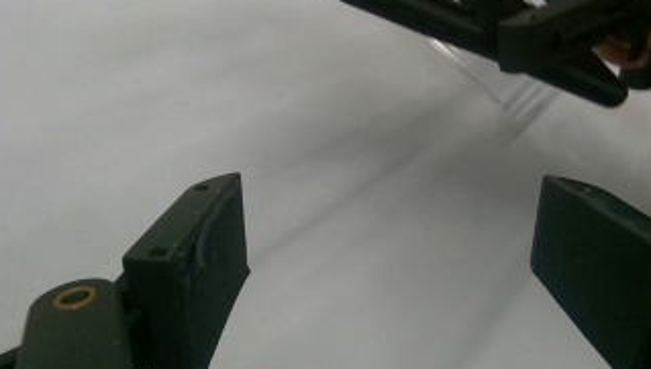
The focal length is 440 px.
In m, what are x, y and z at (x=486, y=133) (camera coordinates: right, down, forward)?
(0.119, -0.038, 0.322)

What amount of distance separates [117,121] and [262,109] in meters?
0.076

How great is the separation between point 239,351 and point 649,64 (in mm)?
257

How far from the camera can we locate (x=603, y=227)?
0.079 meters

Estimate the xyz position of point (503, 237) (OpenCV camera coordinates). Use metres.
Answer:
(0.110, 0.033, 0.268)

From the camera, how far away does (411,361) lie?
20.2cm

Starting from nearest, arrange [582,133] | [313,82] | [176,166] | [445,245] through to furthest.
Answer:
[176,166] < [445,245] < [313,82] < [582,133]

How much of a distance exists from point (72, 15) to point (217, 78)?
0.083 m

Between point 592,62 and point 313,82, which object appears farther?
point 313,82

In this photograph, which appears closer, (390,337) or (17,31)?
(390,337)

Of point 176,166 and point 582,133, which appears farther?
point 582,133

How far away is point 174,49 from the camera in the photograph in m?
0.261

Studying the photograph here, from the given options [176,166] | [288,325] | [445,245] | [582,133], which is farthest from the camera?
[582,133]

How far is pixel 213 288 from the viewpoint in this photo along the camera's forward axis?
0.264 ft

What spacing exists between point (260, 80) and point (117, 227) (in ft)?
0.406

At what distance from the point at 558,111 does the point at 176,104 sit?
0.313 metres

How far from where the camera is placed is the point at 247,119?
25.1 cm

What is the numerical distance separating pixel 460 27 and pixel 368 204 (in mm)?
112

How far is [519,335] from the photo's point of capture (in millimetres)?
232

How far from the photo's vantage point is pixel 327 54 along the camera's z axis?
1.011 ft

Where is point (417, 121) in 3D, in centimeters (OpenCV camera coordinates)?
(6.3, -4.3, 30.2)

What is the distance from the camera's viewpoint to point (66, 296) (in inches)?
2.76

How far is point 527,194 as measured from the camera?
30.0 centimetres
